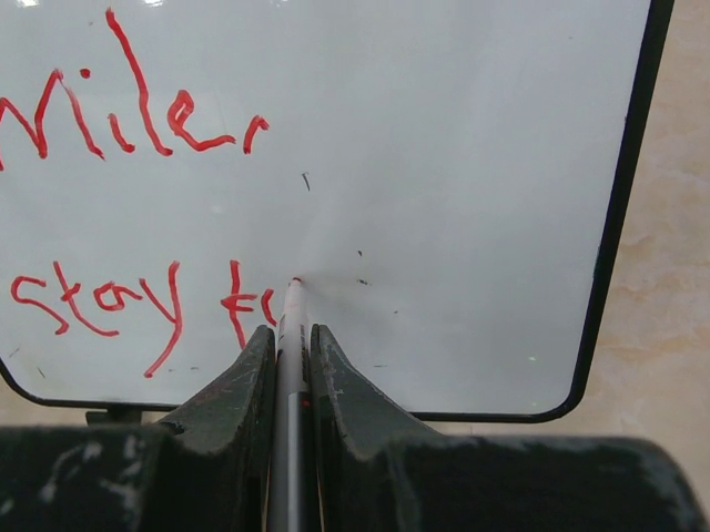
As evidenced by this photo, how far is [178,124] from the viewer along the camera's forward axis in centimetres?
16.7

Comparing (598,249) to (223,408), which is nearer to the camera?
(223,408)

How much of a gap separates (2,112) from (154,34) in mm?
72

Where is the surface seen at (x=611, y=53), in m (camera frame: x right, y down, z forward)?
(0.074, -0.062, 0.147)

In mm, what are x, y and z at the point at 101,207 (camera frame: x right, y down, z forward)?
(-104, -24, 188)

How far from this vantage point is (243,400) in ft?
0.274

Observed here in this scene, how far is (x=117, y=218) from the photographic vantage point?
7.51 inches

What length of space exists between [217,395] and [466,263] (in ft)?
0.413

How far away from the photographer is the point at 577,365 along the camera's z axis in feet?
0.696

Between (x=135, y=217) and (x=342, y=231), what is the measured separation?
85 mm

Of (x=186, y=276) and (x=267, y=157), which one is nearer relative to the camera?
(x=267, y=157)

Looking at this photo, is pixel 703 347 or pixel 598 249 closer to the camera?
pixel 598 249

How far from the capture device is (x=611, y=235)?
0.587ft

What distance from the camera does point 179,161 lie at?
0.175m

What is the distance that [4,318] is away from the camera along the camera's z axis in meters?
0.227

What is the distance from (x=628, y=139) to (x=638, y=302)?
14.9cm

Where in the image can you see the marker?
(291, 313)

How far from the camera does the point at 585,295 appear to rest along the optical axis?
19.3cm
